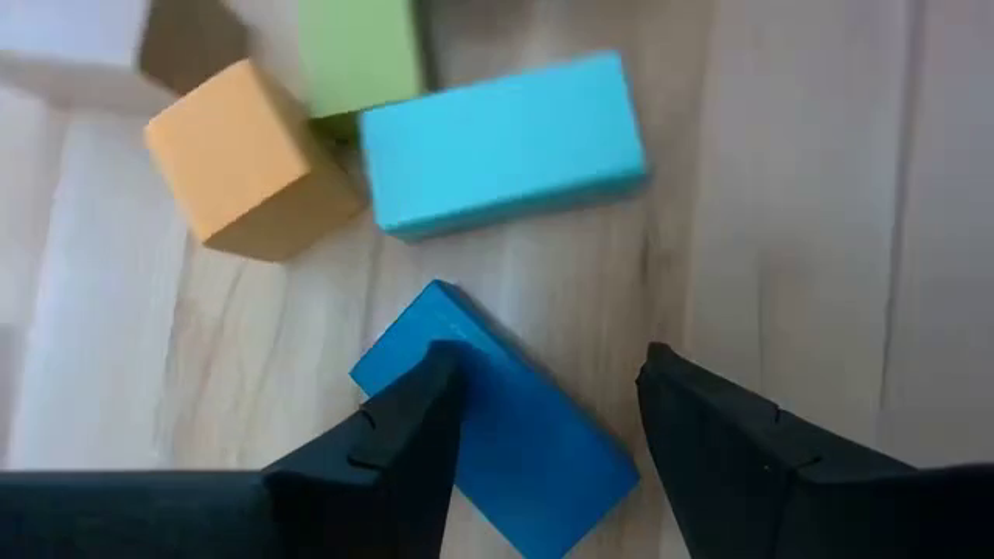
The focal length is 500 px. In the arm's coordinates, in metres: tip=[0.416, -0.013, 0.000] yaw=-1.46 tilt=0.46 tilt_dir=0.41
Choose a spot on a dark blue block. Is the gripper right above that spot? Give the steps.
Dark blue block: pixel (521, 443)
Where the gripper would land: (548, 372)
Offset right in the image ≈ -0.004 m
Offset up in the image ≈ -0.012 m
Image right, in the arm's axes = (cos(yaw), sin(yaw)) = (cos(-1.46), sin(-1.46)) = (0.111, -0.994)
Image up, in the arm's axes = (-sin(yaw), cos(yaw)) = (0.994, 0.111)
Move = offset right × image right + offset up × image up = -0.004 × (0.111, -0.994) + (-0.012) × (0.994, 0.111) = (-0.012, 0.003) m
Goal = tip + move = (0.416, -0.013) + (-0.012, 0.003) = (0.404, -0.010) m
Length of the move = √((-0.012)² + 0.003²) = 0.012 m
Lined up (within 0.02 m)? 0.012 < 0.02, so yes
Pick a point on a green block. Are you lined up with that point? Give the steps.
Green block: pixel (361, 56)
Where the gripper would land: (548, 372)
Offset right in the image ≈ -0.034 m
Offset up in the image ≈ 0.063 m
Image right, in the arm's axes = (cos(yaw), sin(yaw)) = (cos(-1.46), sin(-1.46)) = (0.111, -0.994)
Image up, in the arm's axes = (-sin(yaw), cos(yaw)) = (0.994, 0.111)
Move = offset right × image right + offset up × image up = -0.034 × (0.111, -0.994) + 0.063 × (0.994, 0.111) = (0.059, 0.041) m
Goal = tip + move = (0.416, -0.013) + (0.059, 0.041) = (0.475, 0.028) m
Length of the move = √(0.059² + 0.041²) = 0.072 m
Lined up (within 0.02 m)? 0.072 ≥ 0.02, so no
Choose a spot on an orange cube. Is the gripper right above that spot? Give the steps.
Orange cube: pixel (249, 163)
Where the gripper would land: (548, 372)
Offset right in the image ≈ -0.051 m
Offset up in the image ≈ 0.039 m
Image right, in the arm's axes = (cos(yaw), sin(yaw)) = (cos(-1.46), sin(-1.46)) = (0.111, -0.994)
Image up, in the arm's axes = (-sin(yaw), cos(yaw)) = (0.994, 0.111)
Move = offset right × image right + offset up × image up = -0.051 × (0.111, -0.994) + 0.039 × (0.994, 0.111) = (0.033, 0.055) m
Goal = tip + move = (0.416, -0.013) + (0.033, 0.055) = (0.449, 0.042) m
Length of the move = √(0.033² + 0.055²) = 0.064 m
Lined up (within 0.02 m)? 0.064 ≥ 0.02, so no
